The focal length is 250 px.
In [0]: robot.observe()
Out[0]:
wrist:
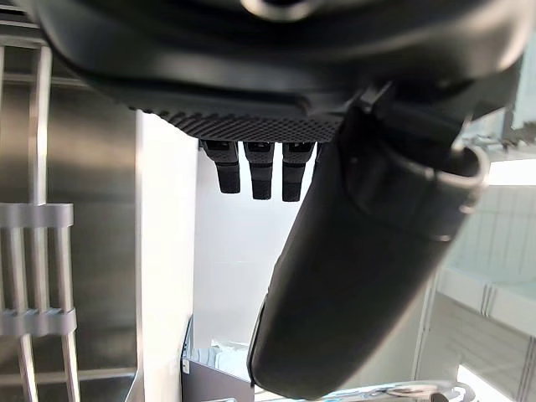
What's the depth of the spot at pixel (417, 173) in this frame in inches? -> 2 inches.
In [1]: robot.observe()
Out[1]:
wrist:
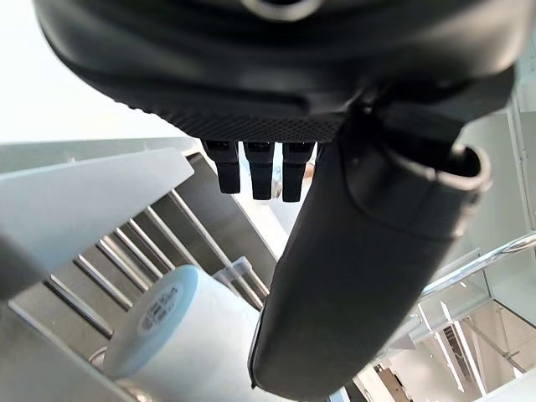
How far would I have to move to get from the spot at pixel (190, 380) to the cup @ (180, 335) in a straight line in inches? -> 1 inch.
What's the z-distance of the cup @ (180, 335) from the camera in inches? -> 5 inches.
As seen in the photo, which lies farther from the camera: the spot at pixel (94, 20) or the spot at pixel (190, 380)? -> The spot at pixel (190, 380).
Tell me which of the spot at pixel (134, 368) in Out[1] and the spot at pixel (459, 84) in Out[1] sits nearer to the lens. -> The spot at pixel (459, 84) in Out[1].
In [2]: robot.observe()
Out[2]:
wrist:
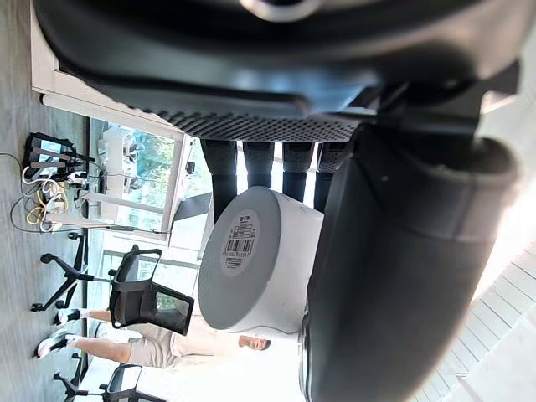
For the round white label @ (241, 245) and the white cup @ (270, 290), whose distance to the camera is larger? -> The round white label.
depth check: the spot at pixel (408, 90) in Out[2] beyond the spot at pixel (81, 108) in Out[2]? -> No.
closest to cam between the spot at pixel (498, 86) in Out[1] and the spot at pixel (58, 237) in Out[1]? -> The spot at pixel (498, 86) in Out[1].
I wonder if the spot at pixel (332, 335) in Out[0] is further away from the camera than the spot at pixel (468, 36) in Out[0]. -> Yes.
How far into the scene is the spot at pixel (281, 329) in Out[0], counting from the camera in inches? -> 3 inches.
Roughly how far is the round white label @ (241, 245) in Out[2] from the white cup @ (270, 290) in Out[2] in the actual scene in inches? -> 1 inch.
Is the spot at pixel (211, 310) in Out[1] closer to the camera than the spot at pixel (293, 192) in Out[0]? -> Yes.
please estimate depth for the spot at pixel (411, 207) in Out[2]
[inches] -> 2 inches.
